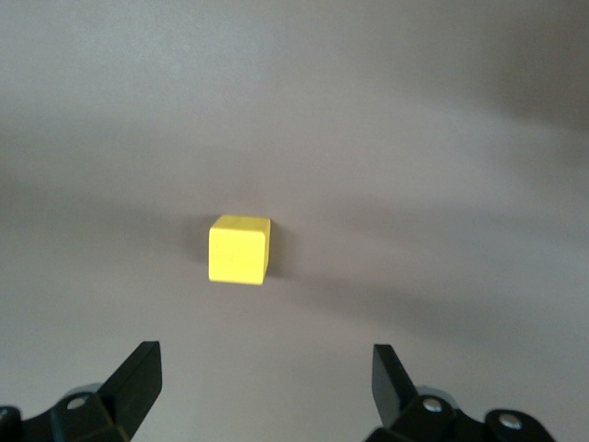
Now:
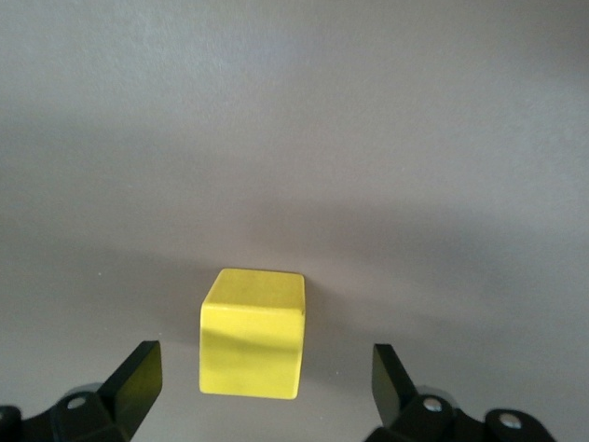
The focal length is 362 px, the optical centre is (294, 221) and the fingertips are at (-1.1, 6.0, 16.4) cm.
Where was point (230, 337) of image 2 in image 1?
[226, 246]
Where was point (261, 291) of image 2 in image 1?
[244, 224]
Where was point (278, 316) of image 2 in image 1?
[253, 235]
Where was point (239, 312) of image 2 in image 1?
[232, 232]
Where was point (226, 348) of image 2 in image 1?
[224, 253]
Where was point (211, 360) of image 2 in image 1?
[215, 261]
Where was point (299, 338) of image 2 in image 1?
[264, 246]
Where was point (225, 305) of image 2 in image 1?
[223, 228]
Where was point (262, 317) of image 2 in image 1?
[243, 235]
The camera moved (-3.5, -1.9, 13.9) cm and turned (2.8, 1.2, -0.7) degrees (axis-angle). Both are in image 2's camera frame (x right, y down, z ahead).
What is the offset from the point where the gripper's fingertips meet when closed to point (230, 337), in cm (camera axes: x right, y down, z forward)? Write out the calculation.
Match in image 1: (226, 246)
Lens distortion: small
Corrected for the turn = (226, 246) rotated by (-2.8, -1.2, 0.7) degrees = (217, 263)
Shift in y = 263 - 337 = -74 px
Pixels from centre = 263 - 221 = 42 px
Depth = (focal length * move down - pixels from centre * move ahead) / shift = (362 * (-1.9) - 42 * 13.9) / (-74) = (-687.8 - 583.8) / (-74) = -1271.6 / (-74) = 17.2 cm
Right of the camera = (x - centre x) * depth / focal length = (230 - 294) * 17.2 / 362 = -3.0 cm
Down from the camera = (y - centre y) * depth / focal length = (337 - 221) * 17.2 / 362 = 5.5 cm
Offset = (right, down, depth) - fingertips = (-3.0, 5.5, 17.2) - (-1.1, 6.0, 16.4) = (-1.9, -0.5, 0.8) cm
If I closed now, would that point be between the fingertips? maybe
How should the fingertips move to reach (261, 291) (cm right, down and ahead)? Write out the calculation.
Match in image 1: (244, 224)
Lens distortion: small
Corrected for the turn = (244, 224) rotated by (-2.8, -1.2, 0.7) degrees = (236, 241)
Shift in y = 241 - 291 = -50 px
Pixels from centre = 241 - 221 = 20 px
Depth = (focal length * move down - pixels from centre * move ahead) / shift = (362 * (-1.9) - 20 * 13.9) / (-50) = (-687.8 - 278) / (-50) = -965.8 / (-50) = 19.3 cm
Right of the camera = (x - centre x) * depth / focal length = (261 - 294) * 19.3 / 362 = -1.8 cm
Down from the camera = (y - centre y) * depth / focal length = (291 - 221) * 19.3 / 362 = 3.7 cm
Offset = (right, down, depth) - fingertips = (-1.8, 3.7, 19.3) - (-1.1, 6.0, 16.4) = (-0.7, -2.3, 2.9) cm
If I closed now, would that point be between the fingertips? no
